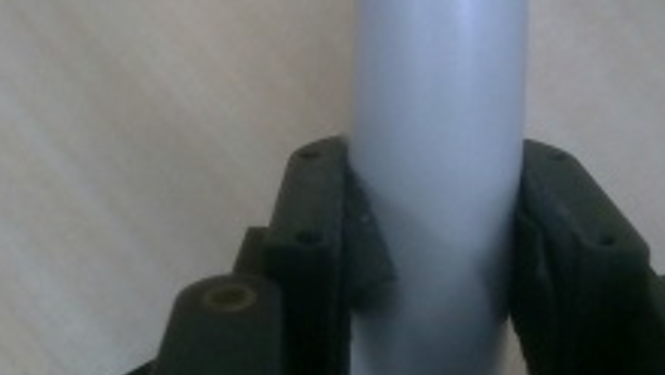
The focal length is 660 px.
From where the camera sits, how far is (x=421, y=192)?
0.09m

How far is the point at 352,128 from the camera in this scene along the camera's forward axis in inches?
3.63

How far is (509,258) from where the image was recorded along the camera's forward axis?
9.1cm

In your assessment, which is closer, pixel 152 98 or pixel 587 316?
pixel 587 316

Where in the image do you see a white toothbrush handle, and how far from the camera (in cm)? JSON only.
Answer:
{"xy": [436, 86], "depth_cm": 8.2}

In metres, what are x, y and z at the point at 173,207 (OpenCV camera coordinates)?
(-0.035, 0.004, 0.148)

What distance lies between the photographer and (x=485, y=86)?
83 millimetres

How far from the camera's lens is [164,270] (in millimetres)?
150

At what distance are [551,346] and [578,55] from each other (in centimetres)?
8.5

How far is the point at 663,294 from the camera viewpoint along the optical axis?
69mm

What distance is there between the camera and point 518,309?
3.54 inches

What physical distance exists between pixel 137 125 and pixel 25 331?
53 millimetres

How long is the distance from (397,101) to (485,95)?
0.037 feet

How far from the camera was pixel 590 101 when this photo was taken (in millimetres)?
144

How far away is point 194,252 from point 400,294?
7.2 cm

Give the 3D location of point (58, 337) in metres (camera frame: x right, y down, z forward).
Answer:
(-0.061, 0.033, 0.153)

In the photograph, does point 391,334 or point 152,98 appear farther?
point 152,98

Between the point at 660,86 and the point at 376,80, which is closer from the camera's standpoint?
the point at 376,80
